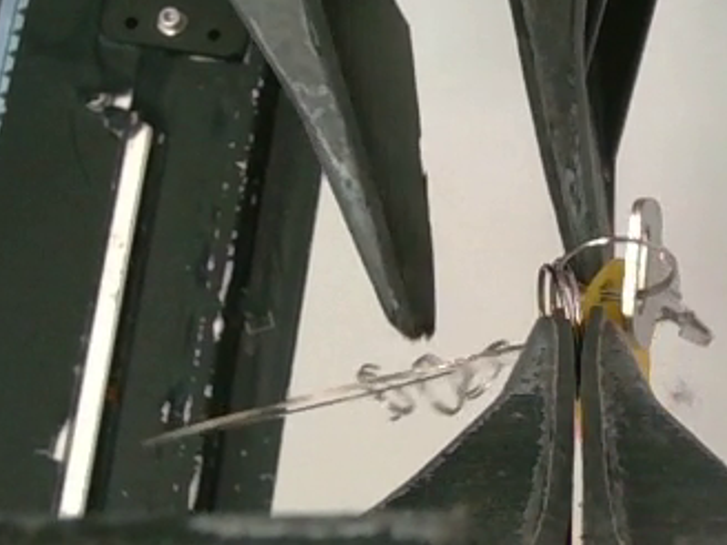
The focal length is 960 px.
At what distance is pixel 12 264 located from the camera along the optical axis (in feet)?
1.644

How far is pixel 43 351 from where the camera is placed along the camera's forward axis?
0.496 meters

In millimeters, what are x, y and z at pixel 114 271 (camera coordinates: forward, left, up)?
(499, 116, 1)

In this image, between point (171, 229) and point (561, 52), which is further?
point (171, 229)

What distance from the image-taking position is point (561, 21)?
13.6 cm

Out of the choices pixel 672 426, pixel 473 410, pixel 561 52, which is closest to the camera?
pixel 672 426

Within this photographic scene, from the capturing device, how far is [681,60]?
501 millimetres

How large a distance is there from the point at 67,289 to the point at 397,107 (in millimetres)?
358

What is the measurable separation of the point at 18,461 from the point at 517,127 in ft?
0.940

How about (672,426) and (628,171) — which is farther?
(628,171)

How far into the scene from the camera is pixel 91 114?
50.7 cm

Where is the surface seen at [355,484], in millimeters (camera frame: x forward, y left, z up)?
(486, 2, -103)

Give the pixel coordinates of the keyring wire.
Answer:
[353,393]

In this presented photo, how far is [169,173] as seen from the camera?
19.88 inches

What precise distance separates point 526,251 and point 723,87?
145 millimetres

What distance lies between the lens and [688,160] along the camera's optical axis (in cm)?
49.5

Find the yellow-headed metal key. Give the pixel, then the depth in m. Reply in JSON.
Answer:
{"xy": [606, 293], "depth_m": 0.146}

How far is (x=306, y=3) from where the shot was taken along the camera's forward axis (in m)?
0.145

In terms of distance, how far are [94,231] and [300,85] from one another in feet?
1.216
